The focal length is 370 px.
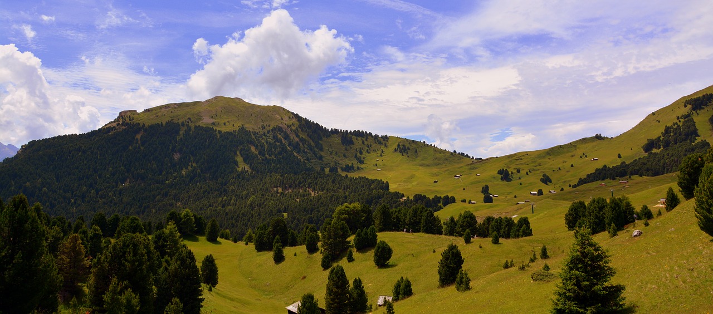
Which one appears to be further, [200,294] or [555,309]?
[200,294]

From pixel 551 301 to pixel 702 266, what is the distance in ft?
44.5

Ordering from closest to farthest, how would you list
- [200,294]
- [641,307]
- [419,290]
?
[641,307] → [200,294] → [419,290]

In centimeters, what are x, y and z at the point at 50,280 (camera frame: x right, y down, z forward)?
(-3233, 1312, 3891)

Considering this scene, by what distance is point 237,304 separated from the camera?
74562 mm

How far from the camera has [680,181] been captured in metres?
69.2

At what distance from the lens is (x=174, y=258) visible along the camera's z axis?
5703cm

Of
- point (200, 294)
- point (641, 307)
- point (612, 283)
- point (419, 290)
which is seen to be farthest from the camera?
point (419, 290)

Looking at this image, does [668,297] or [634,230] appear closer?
[668,297]

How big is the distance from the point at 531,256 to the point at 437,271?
1965cm

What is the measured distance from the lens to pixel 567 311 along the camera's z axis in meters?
32.8

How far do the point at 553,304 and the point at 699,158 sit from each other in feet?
181

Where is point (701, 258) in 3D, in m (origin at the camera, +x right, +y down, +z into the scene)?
(33.88, 9.94, 36.16)

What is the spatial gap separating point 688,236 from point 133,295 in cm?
6723

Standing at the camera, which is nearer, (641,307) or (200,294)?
(641,307)

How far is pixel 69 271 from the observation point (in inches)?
2021

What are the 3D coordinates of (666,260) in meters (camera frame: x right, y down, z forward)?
(33.49, 11.22, 39.72)

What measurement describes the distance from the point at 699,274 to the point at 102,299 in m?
62.8

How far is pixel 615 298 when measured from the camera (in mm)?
32500

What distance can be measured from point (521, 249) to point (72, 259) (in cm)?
8082

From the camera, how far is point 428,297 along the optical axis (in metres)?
61.0

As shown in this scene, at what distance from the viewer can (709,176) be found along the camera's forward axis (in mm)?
42812

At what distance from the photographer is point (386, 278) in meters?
78.8
